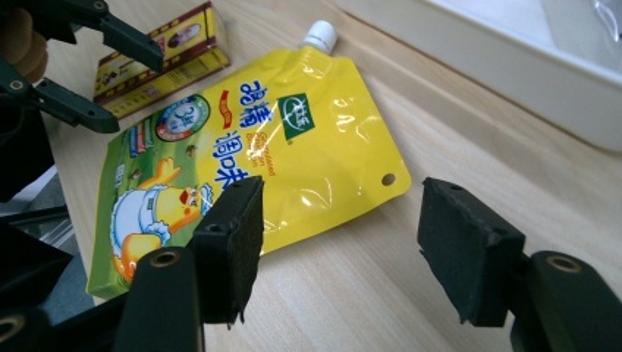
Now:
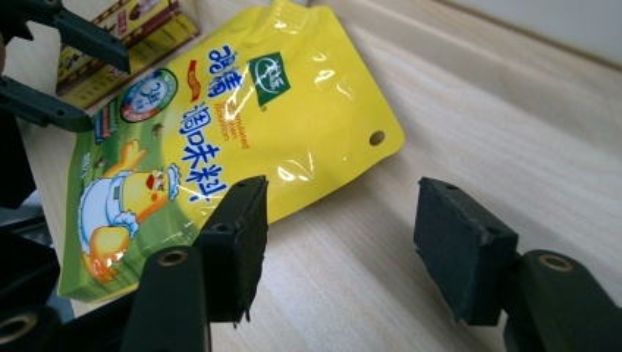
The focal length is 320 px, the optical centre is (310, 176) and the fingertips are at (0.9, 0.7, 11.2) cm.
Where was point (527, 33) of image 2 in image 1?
[515, 103]
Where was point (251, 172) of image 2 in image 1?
[276, 198]
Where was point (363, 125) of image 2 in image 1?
[376, 166]
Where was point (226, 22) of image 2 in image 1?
[256, 59]
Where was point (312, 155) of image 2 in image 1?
[331, 188]
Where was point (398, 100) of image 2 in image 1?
[405, 146]
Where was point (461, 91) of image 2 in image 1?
[459, 145]
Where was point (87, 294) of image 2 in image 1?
[112, 293]
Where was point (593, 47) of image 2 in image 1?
[564, 123]
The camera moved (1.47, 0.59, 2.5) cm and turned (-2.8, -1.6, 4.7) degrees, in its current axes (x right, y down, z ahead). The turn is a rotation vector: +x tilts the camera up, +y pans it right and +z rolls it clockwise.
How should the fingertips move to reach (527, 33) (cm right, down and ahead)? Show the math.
Match in image 1: (515, 103)
Lens distortion: small
Corrected for the turn = (515, 103) rotated by (2.8, 1.6, -4.7) degrees = (523, 67)
Shift in y = 67 - 33 = 34 px
Pixels from centre = 67 - 176 = -109 px
Depth = (focal length · move down - pixels from centre · move ahead) / shift = (320 · 0.59 - (-109) · 2.5) / 34 = (188.8 - (-272.5)) / 34 = 461.3 / 34 = 13.6 cm
Right of the camera = (x - centre x) · depth / focal length = (527 - 310) · 13.6 / 320 = 9.2 cm
Down from the camera = (y - centre y) · depth / focal length = (33 - 176) · 13.6 / 320 = -6.1 cm
From the fingertips = (right, down, depth) - fingertips = (9.2, -6.1, 13.6) - (0.9, 0.7, 11.2) = (8.3, -6.8, 2.4) cm
If I closed now, would that point be between the fingertips? no
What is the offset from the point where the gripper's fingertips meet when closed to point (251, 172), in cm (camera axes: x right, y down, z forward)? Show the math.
Match in image 1: (276, 198)
Lens distortion: small
Corrected for the turn = (276, 198) rotated by (2.8, 1.6, -4.7) degrees = (286, 185)
Shift in x = 286 - 251 = 35 px
Pixels from centre = 286 - 310 = -24 px
Depth = (focal length · move right - pixels from centre · move ahead) / shift = (320 · 1.47 - (-24) · 2.5) / 35 = (470.4 - (-60)) / 35 = 530.4 / 35 = 15.2 cm
Right of the camera = (x - centre x) · depth / focal length = (251 - 310) · 15.2 / 320 = -2.8 cm
Down from the camera = (y - centre y) · depth / focal length = (172 - 176) · 15.2 / 320 = -0.2 cm
From the fingertips = (right, down, depth) - fingertips = (-2.8, -0.2, 15.2) - (0.9, 0.7, 11.2) = (-3.7, -0.9, 4.0) cm
If I closed now, would that point be between the fingertips? no
